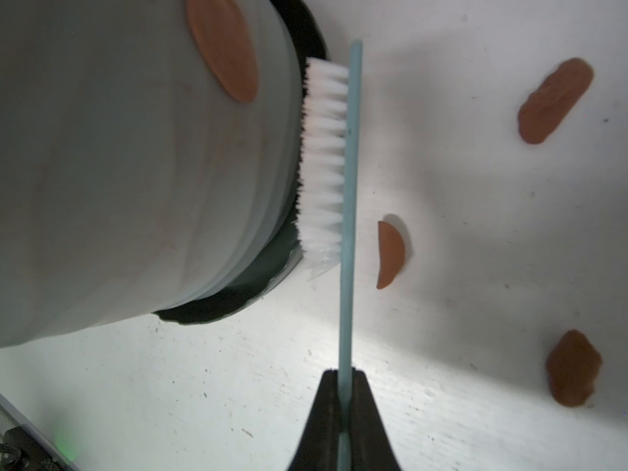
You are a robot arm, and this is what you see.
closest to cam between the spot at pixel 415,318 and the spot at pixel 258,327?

The spot at pixel 415,318

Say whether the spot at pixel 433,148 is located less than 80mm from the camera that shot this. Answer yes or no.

No

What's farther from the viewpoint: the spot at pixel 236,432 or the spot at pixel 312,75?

The spot at pixel 236,432

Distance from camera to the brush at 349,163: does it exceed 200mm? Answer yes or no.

No

